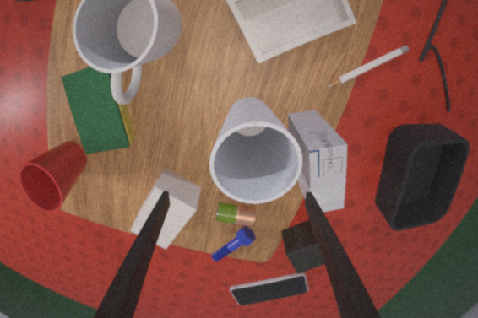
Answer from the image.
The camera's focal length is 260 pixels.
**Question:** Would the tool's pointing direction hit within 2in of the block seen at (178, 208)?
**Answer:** no

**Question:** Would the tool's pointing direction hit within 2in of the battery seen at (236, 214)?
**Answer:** no

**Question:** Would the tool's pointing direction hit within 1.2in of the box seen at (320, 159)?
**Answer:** no

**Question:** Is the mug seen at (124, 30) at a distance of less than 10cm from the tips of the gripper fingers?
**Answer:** no

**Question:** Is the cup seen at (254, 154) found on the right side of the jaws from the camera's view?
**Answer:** yes

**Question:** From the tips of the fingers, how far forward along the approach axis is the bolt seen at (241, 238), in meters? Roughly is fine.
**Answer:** 0.12m.

